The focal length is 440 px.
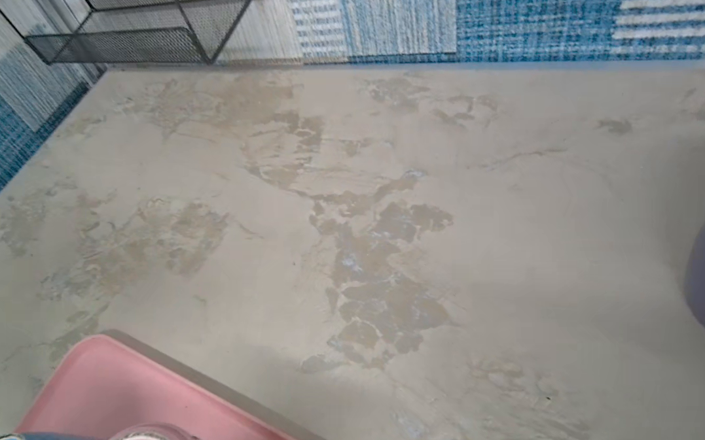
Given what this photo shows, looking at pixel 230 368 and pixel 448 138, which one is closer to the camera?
pixel 230 368

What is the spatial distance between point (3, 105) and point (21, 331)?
42.2cm

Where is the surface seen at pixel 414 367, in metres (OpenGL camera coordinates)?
(0.041, -0.098, -0.318)

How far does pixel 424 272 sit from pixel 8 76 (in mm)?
720

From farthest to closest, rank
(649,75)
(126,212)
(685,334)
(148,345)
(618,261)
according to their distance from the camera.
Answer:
(126,212) > (649,75) > (148,345) > (618,261) > (685,334)

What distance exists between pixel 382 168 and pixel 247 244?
0.15 metres

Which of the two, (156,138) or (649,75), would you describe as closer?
(649,75)

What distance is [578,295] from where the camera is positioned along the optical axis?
329 mm

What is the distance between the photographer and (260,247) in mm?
413

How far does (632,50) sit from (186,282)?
1.542 ft

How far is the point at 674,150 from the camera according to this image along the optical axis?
1.259 feet

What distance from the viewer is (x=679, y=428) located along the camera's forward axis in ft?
0.90

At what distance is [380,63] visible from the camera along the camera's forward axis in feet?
1.87

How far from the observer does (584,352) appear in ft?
1.00

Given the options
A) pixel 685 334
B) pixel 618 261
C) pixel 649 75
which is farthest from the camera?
pixel 649 75

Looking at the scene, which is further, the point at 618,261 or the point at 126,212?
the point at 126,212

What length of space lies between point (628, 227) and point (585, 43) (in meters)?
0.21

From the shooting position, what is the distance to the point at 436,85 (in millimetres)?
492

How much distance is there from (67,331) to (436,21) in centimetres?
49.8

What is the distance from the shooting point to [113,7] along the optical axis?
2.097 ft

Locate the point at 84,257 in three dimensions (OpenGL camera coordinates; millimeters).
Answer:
(-307, -40, -460)

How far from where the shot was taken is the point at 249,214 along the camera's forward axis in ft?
1.45

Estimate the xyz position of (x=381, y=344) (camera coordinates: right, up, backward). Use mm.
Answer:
(19, -87, -333)
